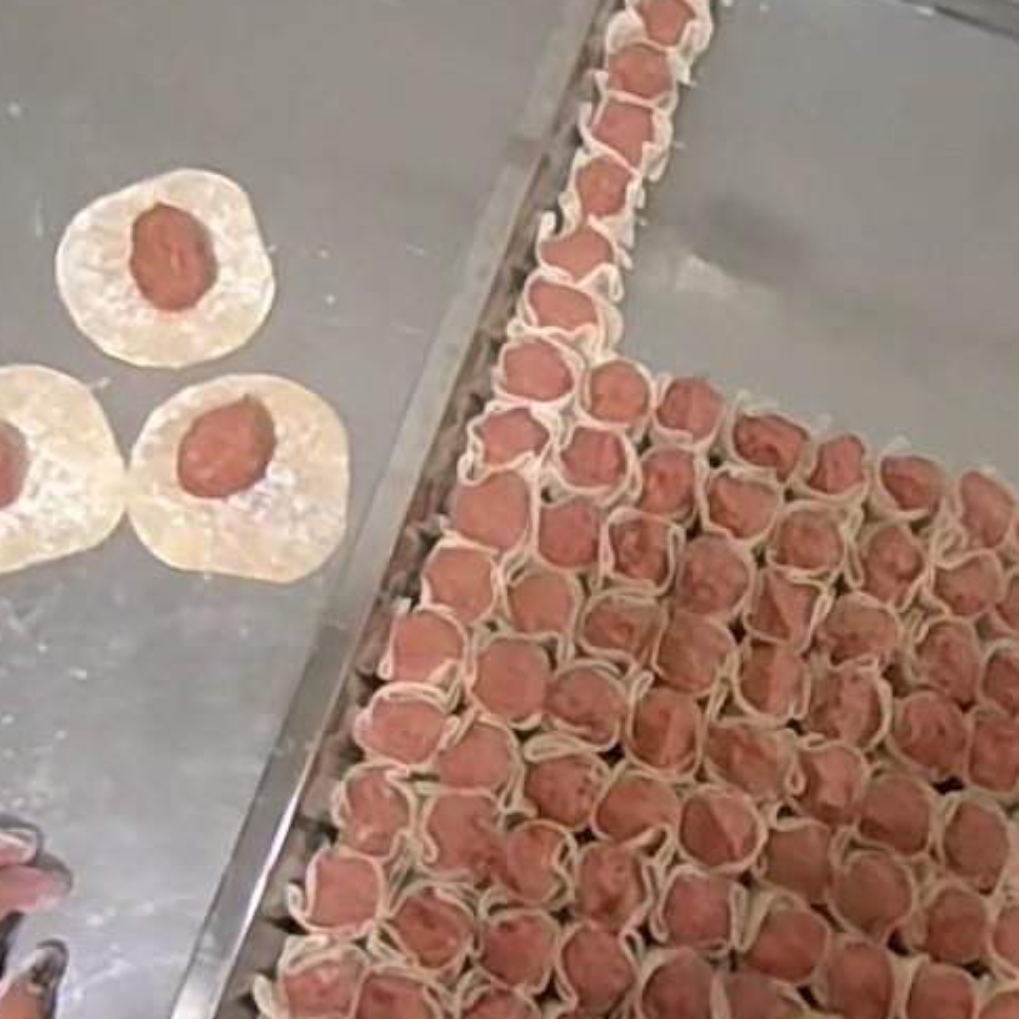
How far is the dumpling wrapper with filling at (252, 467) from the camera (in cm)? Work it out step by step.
Edge pixels: (126, 479), (351, 479)
Real size ≈ 8.8 cm
Size in the image = 351 - 126 = 225 px
Focal length ≈ 1370 px
Distance from the camera = focal length · real size / size in the image = 1370 · 8.8 / 225 = 53.6 cm
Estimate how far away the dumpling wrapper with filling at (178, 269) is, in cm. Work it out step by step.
Edge pixels: (54, 269), (275, 270)
Real size ≈ 9.0 cm
Size in the image = √((275 - 54)² + (270 - 269)²) = 221 px
Distance from the camera = focal length · real size / size in the image = 1370 · 9.0 / 221 = 55.8 cm
